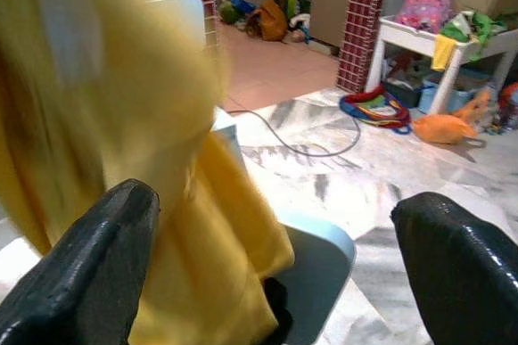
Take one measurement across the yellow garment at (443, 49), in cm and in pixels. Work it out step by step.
Real size ≈ 12.9 cm
Opposite edges: (440, 71), (446, 37)
Apparent size = √((446 - 440)² + (71 - 37)²) = 35 px
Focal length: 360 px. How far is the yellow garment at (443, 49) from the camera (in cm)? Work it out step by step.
Depth = focal length × real size / apparent size = 360 × 12.9 / 35 = 132.7 cm
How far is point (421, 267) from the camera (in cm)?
8.8
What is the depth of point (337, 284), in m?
0.36
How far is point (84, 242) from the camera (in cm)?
6.6
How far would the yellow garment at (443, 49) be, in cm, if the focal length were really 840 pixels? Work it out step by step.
Depth = focal length × real size / apparent size = 840 × 12.9 / 35 = 309.6 cm
